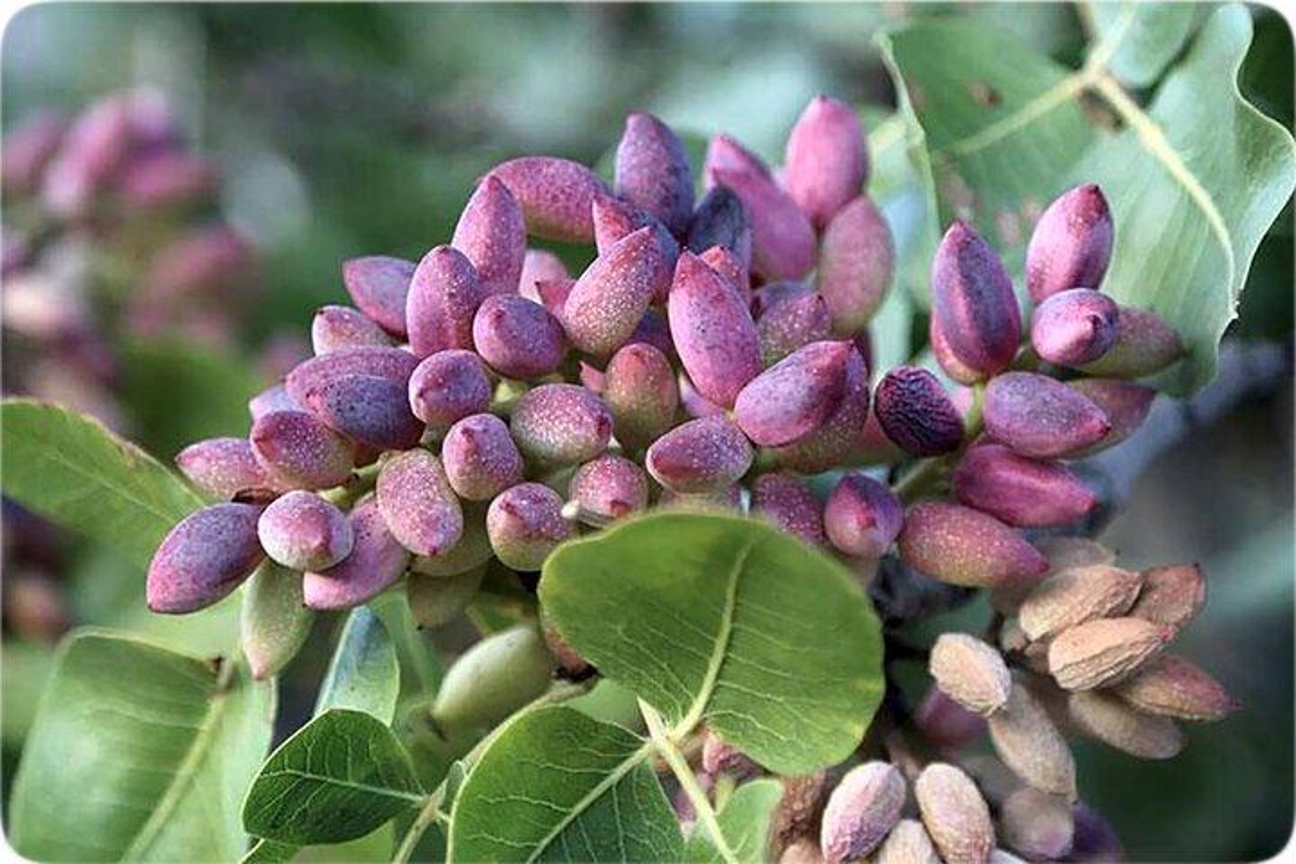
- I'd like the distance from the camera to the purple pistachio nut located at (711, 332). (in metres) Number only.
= 0.381
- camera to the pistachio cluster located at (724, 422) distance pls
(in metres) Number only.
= 0.382
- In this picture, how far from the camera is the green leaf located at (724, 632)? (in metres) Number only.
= 0.361
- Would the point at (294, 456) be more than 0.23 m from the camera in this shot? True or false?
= True.
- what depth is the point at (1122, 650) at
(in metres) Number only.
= 0.387
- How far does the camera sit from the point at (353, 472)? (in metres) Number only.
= 0.388
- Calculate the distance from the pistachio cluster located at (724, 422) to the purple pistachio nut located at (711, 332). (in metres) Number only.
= 0.013
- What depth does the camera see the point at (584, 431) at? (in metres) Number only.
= 0.377
